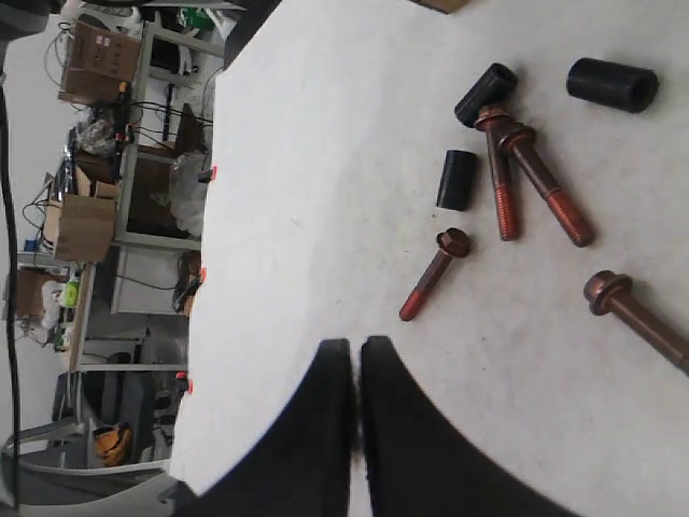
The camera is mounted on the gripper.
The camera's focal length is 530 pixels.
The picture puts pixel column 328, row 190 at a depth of 480 millimeters.
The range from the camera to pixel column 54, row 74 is 3174 millimeters.
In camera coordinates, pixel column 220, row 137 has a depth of 804 millimeters.
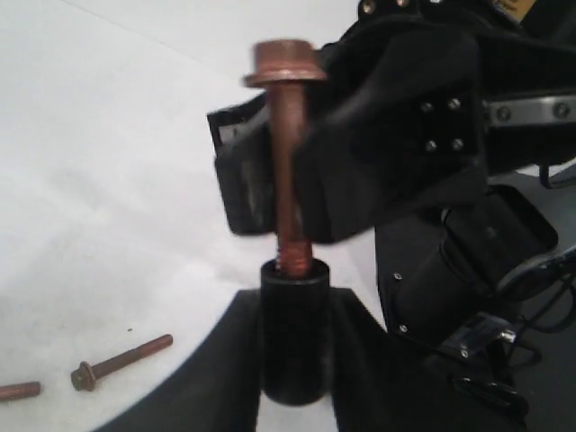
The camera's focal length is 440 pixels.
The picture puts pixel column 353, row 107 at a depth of 113 millimeters.
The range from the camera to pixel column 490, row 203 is 387 millimeters.
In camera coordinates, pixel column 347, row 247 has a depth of 503 millimeters.
